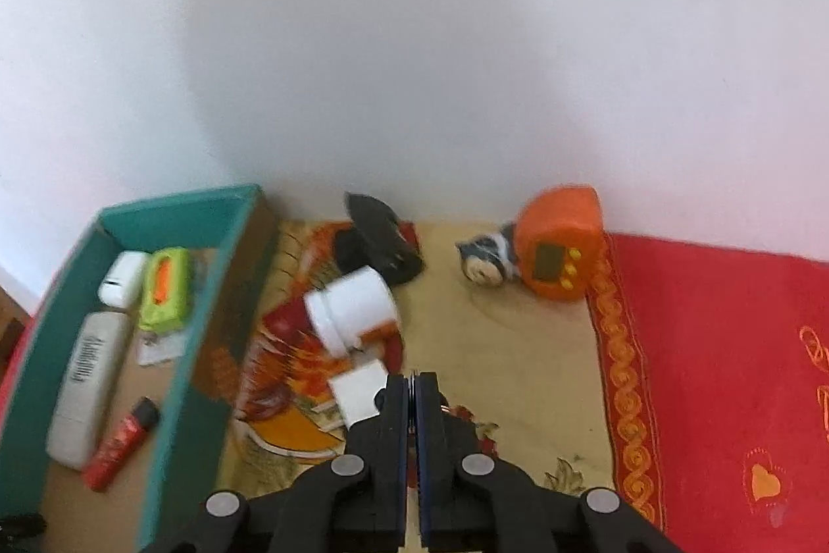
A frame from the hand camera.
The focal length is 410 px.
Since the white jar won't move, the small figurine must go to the left in the image to meet it.
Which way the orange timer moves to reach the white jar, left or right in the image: left.
